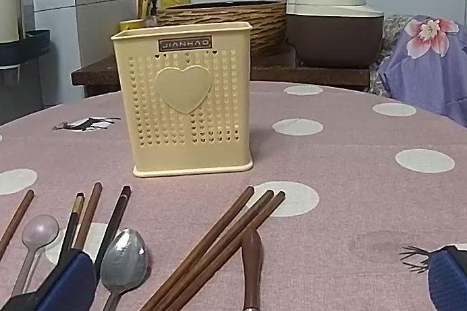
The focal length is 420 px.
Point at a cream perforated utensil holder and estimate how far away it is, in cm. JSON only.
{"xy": [183, 75], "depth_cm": 41.0}
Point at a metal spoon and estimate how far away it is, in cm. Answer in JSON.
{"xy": [40, 231], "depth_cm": 31.6}
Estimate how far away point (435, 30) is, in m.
0.895
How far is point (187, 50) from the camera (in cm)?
40.1
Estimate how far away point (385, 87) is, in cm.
94.7
